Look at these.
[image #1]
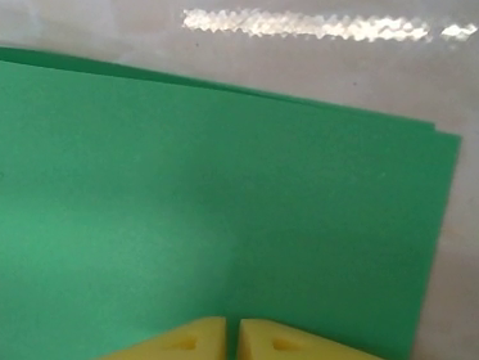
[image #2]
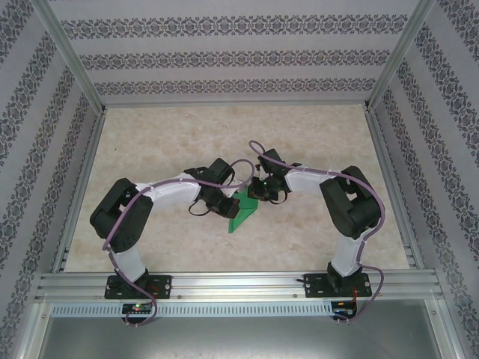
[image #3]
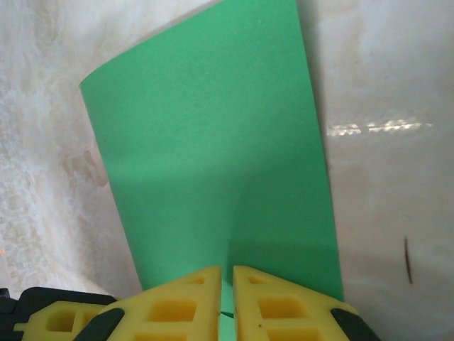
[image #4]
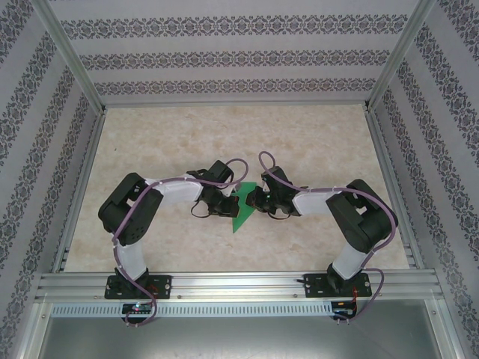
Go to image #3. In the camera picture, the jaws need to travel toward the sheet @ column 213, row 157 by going up.
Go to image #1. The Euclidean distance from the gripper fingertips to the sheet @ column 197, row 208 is 0.03 m.
